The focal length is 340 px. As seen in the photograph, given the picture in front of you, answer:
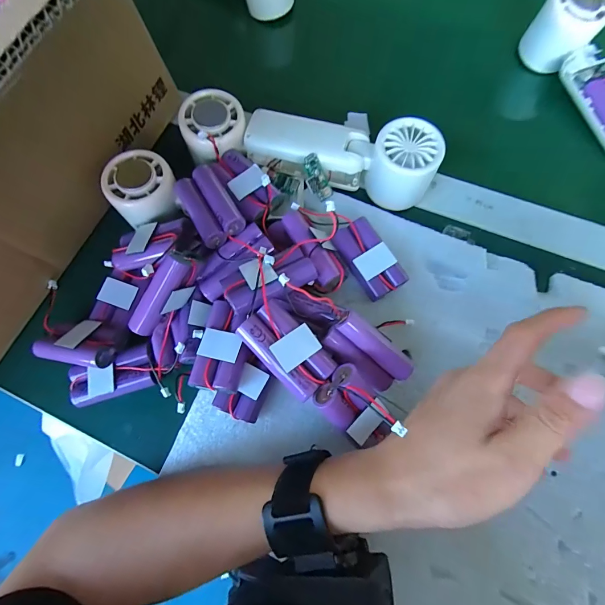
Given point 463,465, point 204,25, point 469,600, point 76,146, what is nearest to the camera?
point 463,465

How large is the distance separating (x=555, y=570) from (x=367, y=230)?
269mm

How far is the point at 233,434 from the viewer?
0.264 metres

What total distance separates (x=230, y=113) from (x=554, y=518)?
1.303 ft

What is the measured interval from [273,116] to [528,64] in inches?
10.87

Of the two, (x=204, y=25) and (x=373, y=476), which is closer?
(x=373, y=476)

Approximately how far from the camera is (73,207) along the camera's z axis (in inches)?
11.81

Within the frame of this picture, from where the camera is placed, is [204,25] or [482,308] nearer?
[482,308]

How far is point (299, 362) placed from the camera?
22.3 centimetres

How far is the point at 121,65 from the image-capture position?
1.026 ft

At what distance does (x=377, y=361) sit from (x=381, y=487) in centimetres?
8.6

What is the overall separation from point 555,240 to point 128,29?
426 mm

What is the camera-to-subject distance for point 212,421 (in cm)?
26.8

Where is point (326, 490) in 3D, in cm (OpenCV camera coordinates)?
(1.3, 10.1, 18.3)

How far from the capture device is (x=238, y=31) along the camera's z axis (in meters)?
0.424

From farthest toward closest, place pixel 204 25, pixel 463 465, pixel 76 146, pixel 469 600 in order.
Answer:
1. pixel 204 25
2. pixel 76 146
3. pixel 469 600
4. pixel 463 465

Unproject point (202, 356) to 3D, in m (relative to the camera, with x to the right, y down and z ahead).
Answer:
(-0.071, 0.039, 0.242)

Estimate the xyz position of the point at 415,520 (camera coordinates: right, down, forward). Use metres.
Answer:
(0.055, 0.107, 0.167)

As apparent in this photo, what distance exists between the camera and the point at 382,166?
0.909ft

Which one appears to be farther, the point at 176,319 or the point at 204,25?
the point at 204,25

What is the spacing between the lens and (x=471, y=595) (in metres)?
0.224

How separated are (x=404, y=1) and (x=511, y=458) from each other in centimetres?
68.8

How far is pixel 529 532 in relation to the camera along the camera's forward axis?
233mm
